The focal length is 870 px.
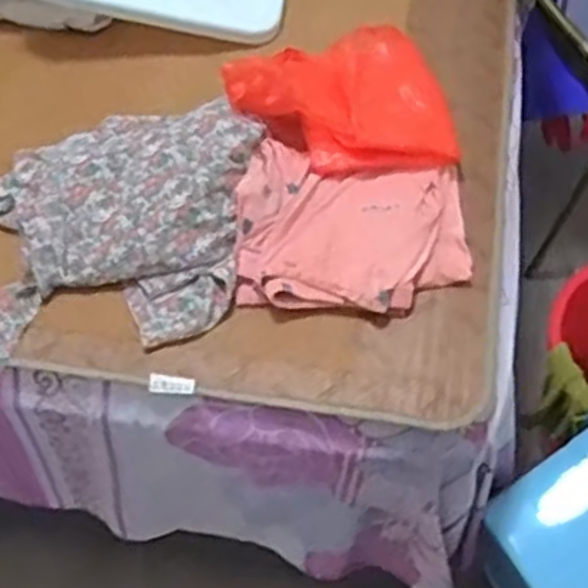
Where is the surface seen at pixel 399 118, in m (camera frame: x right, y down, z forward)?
(0.133, -0.221, 1.081)

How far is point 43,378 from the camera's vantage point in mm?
951

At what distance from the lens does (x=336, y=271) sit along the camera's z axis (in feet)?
3.244

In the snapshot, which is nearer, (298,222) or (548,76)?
(298,222)

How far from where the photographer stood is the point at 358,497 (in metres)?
0.979

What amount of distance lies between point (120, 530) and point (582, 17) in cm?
107.4

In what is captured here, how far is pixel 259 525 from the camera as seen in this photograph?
1113 millimetres

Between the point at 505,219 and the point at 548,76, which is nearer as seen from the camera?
the point at 505,219

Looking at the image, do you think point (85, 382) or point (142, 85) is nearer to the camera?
point (85, 382)

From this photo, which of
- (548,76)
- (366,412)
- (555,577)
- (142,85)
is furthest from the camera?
(548,76)

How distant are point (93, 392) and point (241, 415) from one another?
0.539ft

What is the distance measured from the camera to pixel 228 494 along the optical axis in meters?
1.070

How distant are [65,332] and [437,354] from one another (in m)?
0.412

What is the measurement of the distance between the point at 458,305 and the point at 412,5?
0.568 meters

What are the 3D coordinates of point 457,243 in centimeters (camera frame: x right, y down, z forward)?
(19.0, -5.8, 100.9)

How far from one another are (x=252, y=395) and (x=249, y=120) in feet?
1.107

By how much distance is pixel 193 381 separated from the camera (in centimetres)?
92.4

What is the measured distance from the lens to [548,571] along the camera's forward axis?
1.007 metres

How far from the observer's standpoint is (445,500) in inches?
38.30

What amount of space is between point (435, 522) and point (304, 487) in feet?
0.503

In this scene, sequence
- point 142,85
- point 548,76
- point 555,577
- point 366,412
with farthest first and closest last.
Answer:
point 548,76 > point 142,85 > point 555,577 > point 366,412

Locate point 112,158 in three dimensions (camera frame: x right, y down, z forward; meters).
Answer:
(-0.220, -0.164, 1.038)

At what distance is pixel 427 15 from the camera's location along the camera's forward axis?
1309mm
